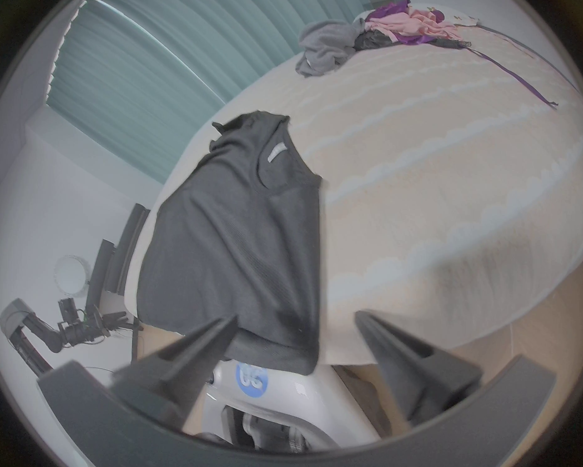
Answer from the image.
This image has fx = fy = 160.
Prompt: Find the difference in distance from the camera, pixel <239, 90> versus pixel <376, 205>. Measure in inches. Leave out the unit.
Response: 41.7

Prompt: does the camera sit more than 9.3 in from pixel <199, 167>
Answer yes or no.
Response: Yes

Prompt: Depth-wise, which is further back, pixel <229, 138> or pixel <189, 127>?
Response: pixel <189, 127>

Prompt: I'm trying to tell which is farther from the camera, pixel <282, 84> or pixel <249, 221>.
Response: pixel <282, 84>

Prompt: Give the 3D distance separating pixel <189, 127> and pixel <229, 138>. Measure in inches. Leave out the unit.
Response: 71.9

